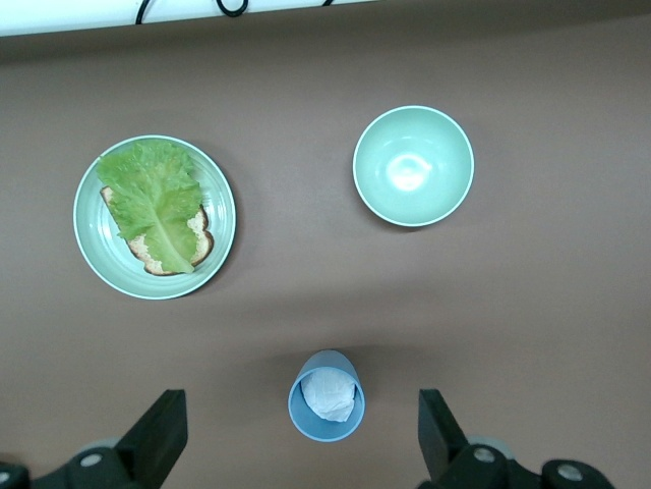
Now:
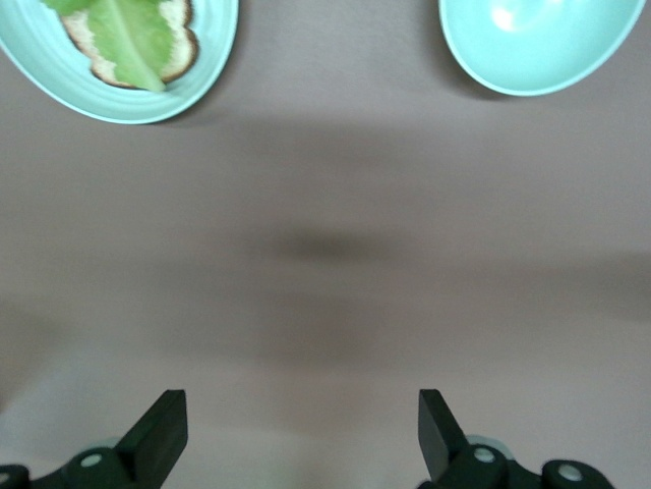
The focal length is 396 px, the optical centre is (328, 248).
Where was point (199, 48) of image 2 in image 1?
[214, 240]
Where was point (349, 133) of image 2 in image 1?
[323, 274]
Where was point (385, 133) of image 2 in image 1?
[348, 269]
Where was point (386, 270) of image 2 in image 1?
[376, 372]
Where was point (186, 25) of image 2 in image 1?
[204, 229]
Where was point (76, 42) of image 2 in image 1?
[136, 253]
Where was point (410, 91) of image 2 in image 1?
[357, 237]
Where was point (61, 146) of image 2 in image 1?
[121, 324]
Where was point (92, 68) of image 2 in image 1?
[145, 267]
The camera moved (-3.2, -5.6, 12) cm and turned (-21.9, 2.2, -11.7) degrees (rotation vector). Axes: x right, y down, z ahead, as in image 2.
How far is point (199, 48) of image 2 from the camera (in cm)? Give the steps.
Same point in image 1: (214, 240)
Lens distortion: small
Without the rotation = (214, 240) rotated by (21.9, -2.2, 11.7) degrees = (206, 51)
Shift in x = 206 - 199 = 7 px, too small to triangulate
Depth ~ 32.5 cm
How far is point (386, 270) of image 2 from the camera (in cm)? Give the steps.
Same point in image 1: (376, 372)
Lens distortion: small
Without the rotation = (376, 372) rotated by (21.9, -2.2, 11.7) degrees = (349, 223)
Shift in y = 223 - 270 = -47 px
Pixels from centre = 223 - 248 = -25 px
Depth = (focal length * move down - pixels from centre * move ahead) / shift = (396 * (-5.6) - (-25) * 12) / (-47) = (-2217.6 - (-300)) / (-47) = -1917.6 / (-47) = 40.8 cm
